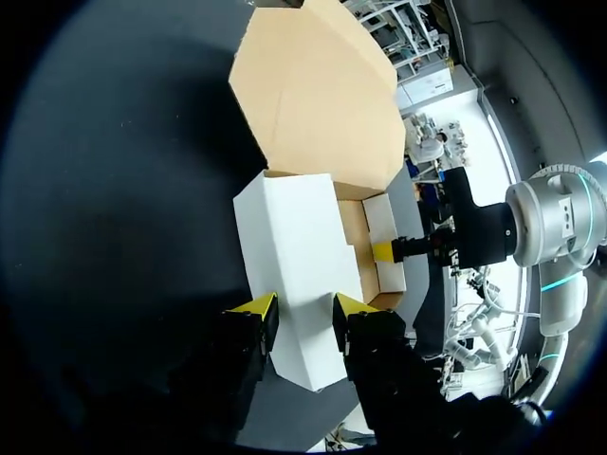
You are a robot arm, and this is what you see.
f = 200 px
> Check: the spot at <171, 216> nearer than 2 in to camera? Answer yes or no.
no
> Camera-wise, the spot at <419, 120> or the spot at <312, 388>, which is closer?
the spot at <312, 388>
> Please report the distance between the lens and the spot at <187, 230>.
around 4.1 in
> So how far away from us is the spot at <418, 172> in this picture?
around 140.9 in
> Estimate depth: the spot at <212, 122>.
around 5.1 in
